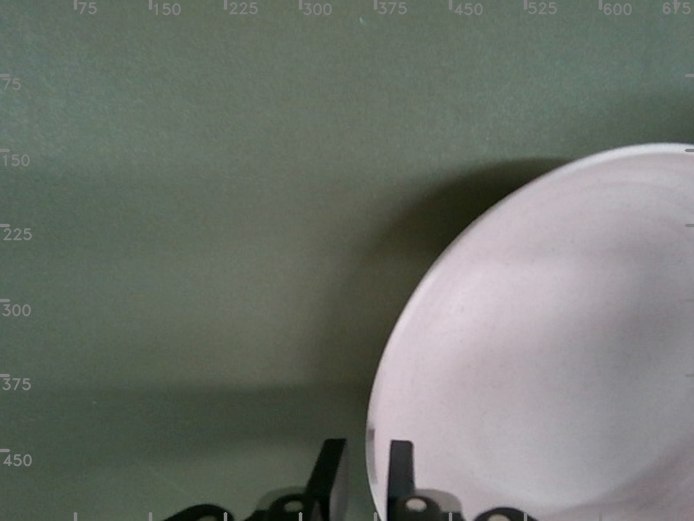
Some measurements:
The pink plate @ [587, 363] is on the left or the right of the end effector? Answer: right
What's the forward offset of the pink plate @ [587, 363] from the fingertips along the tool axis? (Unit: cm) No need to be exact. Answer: approximately 4 cm
